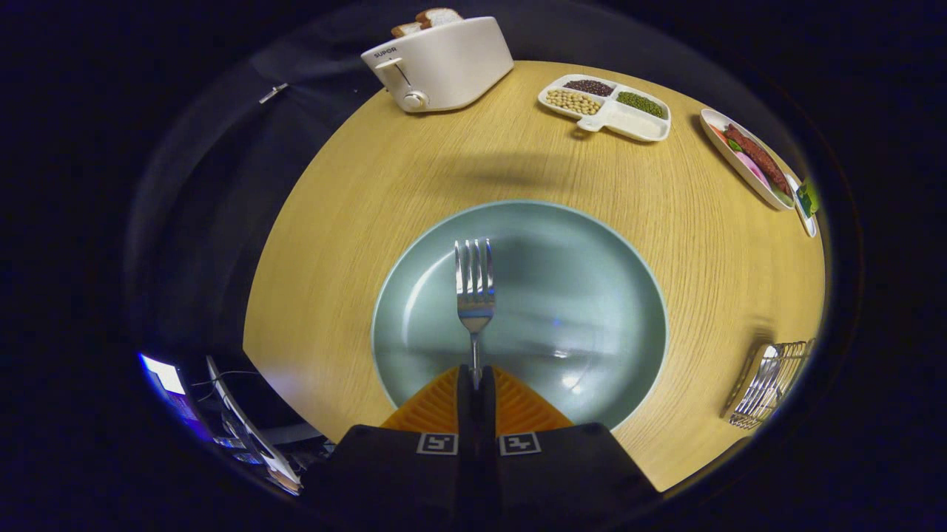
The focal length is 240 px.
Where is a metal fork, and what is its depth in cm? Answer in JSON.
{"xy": [471, 257], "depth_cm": 17.4}
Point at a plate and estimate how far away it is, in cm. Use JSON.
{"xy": [573, 335], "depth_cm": 15.3}
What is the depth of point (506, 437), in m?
0.064
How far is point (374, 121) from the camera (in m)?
0.301
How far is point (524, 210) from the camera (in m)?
0.163
